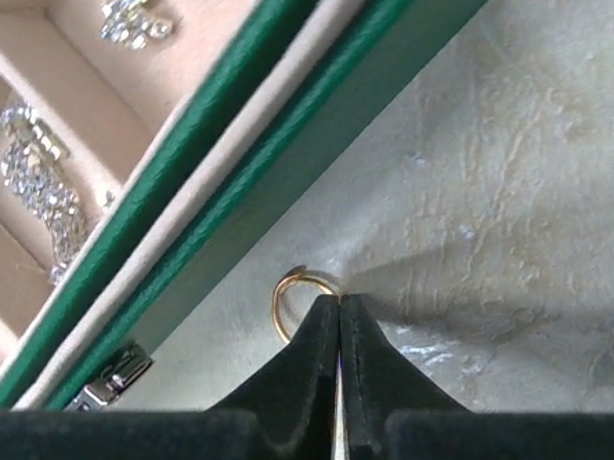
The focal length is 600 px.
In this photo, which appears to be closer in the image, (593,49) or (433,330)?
(593,49)

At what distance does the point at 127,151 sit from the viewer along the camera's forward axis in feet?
0.33

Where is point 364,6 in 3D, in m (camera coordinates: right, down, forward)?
(0.006, -0.025, 0.067)

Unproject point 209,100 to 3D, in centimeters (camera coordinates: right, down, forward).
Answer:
(-1.2, -1.7, 7.8)

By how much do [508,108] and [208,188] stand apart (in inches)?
2.66

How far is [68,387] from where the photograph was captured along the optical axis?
11.9 centimetres

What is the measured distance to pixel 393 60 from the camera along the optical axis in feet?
0.28

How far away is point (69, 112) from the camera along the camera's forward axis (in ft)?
0.32

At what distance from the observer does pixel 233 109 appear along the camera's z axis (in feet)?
0.27

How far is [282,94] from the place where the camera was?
0.07 metres

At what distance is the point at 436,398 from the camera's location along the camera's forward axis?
0.08 meters

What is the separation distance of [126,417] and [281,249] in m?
0.12

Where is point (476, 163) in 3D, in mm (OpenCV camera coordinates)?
(36, -14, 126)

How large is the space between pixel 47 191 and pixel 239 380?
0.288 ft

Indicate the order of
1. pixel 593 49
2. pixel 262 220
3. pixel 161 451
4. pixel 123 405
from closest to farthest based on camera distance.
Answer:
pixel 161 451 → pixel 593 49 → pixel 262 220 → pixel 123 405

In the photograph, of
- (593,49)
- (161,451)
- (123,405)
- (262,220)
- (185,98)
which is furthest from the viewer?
(123,405)

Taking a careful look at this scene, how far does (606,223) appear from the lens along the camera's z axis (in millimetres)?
118

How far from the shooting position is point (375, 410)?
0.251 feet

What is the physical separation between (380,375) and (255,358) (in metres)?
0.09

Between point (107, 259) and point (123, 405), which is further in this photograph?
point (123, 405)

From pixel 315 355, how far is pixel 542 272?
58 mm

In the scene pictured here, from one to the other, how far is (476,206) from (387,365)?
4.9cm

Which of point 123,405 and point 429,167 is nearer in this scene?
point 429,167
